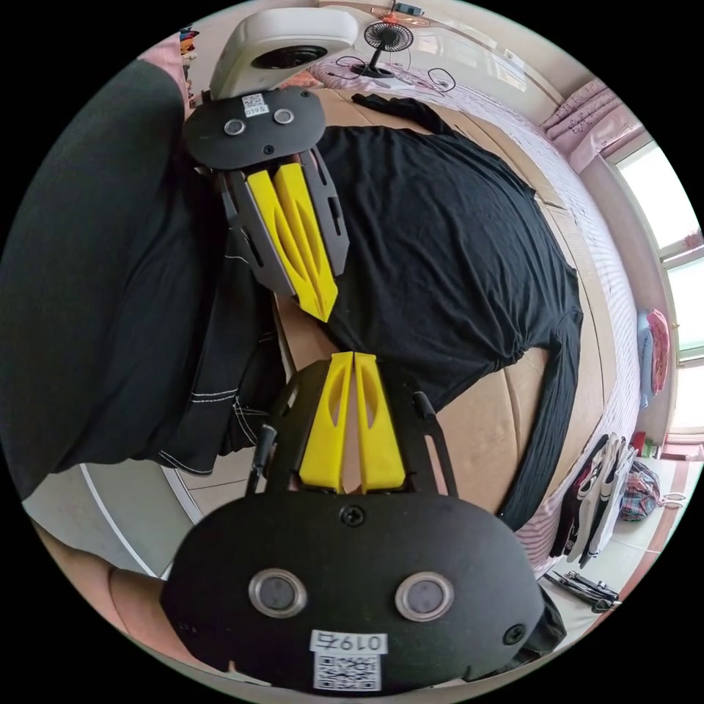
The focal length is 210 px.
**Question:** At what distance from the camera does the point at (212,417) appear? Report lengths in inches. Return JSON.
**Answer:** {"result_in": 8.6}

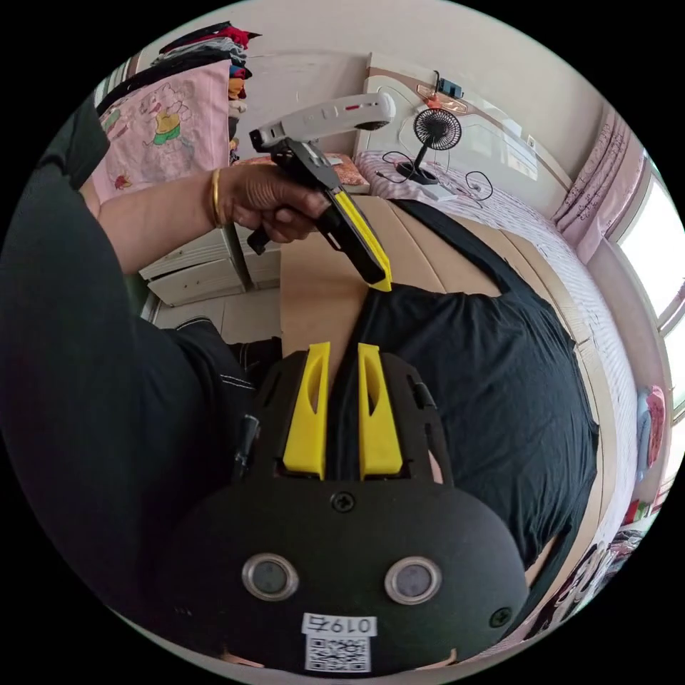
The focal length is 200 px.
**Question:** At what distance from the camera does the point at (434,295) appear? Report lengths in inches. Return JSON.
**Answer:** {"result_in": 11.7}

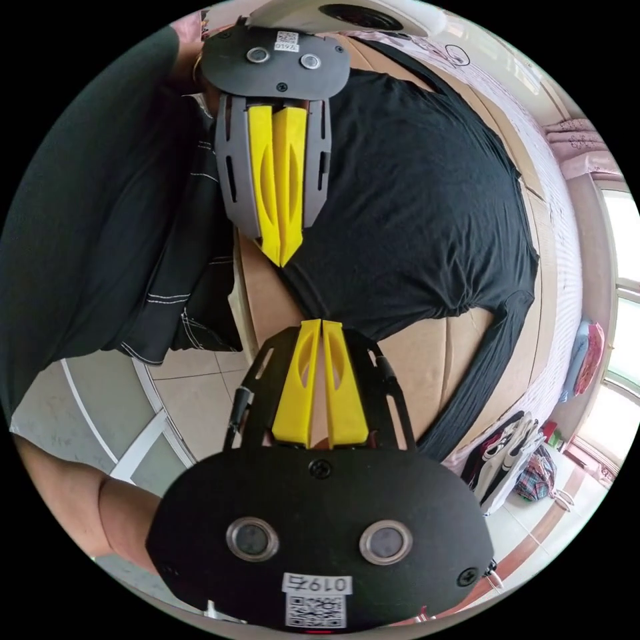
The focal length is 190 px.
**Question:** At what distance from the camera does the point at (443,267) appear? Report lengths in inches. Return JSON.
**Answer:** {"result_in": 8.8}

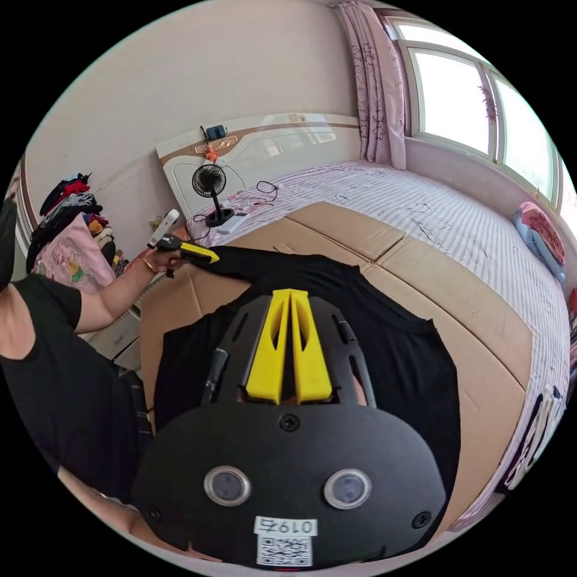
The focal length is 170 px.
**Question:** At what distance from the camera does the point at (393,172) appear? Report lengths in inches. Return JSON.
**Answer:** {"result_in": 50.6}

